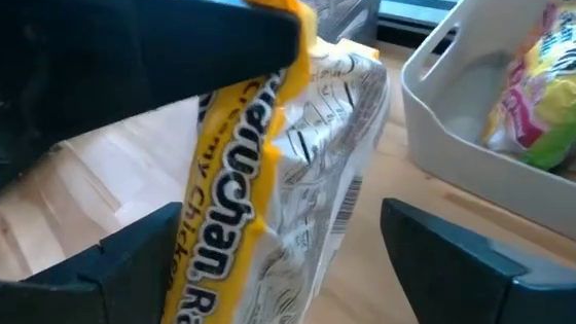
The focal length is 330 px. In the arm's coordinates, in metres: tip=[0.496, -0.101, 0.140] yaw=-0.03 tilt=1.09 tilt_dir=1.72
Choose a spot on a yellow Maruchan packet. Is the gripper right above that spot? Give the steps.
Yellow Maruchan packet: pixel (267, 176)
Going straight down, the gripper lands at: (285, 212)
Gap right in the picture ~ 0.003 m
Gap up in the picture ~ -0.008 m (measured parallel to the ground, though from here the point appears above the landing spot)
Picture right, in the arm's axes = (cos(yaw), sin(yaw)) = (cos(-0.03), sin(-0.03)) = (1.000, -0.030)
Picture up, in the arm's axes = (-sin(yaw), cos(yaw)) = (0.030, 1.000)
Move = gap right * picture right + gap up * picture up = 0.003 * (1.000, -0.030) + (-0.008) * (0.030, 1.000) = (0.003, -0.008) m
Goal = tip + move = (0.496, -0.101) + (0.003, -0.008) = (0.499, -0.109) m
Length of the move = sqrt(0.003**2 + (-0.008)**2) = 0.009 m
Lined up (within 0.02 m)? 0.009 < 0.02, so yes
